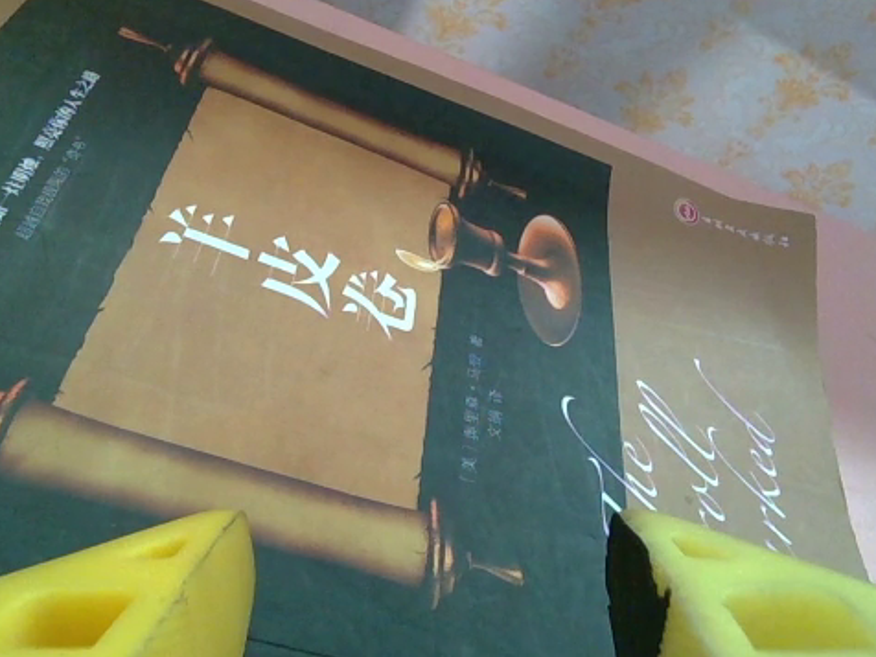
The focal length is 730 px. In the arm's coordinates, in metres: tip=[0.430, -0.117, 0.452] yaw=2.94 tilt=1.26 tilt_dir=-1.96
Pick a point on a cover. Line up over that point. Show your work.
Cover: pixel (184, 262)
Going straight down, the gripper lands at: (338, 624)
Gap right in the picture ≈ -0.039 m
Gap up in the picture ≈ 0.062 m
Picture right, in the arm's axes = (cos(yaw), sin(yaw)) = (cos(2.94), sin(2.94)) = (-0.980, 0.200)
Picture up, in the arm's axes = (-sin(yaw), cos(yaw)) = (-0.200, -0.980)
Move = gap right × picture right + gap up × picture up = -0.039 × (-0.980, 0.200) + 0.062 × (-0.200, -0.980) = (0.026, -0.069) m
Target = tip + move = (0.430, -0.117) + (0.026, -0.069) = (0.456, -0.186) m
Length of the move = √(0.026² + (-0.069)²) = 0.074 m
Lined up to begin with (within 0.02 m)? 0.074 ≥ 0.02, so no
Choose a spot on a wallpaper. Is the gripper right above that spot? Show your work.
Wallpaper: pixel (794, 10)
Going straight down, the gripper lands at: (338, 624)
Gap right in the picture ≈ 0.231 m
Gap up in the picture ≈ 0.361 m
Picture right, in the arm's axes = (cos(yaw), sin(yaw)) = (cos(2.94), sin(2.94)) = (-0.980, 0.200)
Picture up, in the arm's axes = (-sin(yaw), cos(yaw)) = (-0.200, -0.980)
Move = gap right × picture right + gap up × picture up = 0.231 × (-0.980, 0.200) + 0.361 × (-0.200, -0.980) = (-0.299, -0.308) m
Target = tip + move = (0.430, -0.117) + (-0.299, -0.308) = (0.131, -0.425) m
Length of the move = √((-0.299)² + (-0.308)²) = 0.429 m
Lined up (within 0.02 m)? 0.429 ≥ 0.02, so no
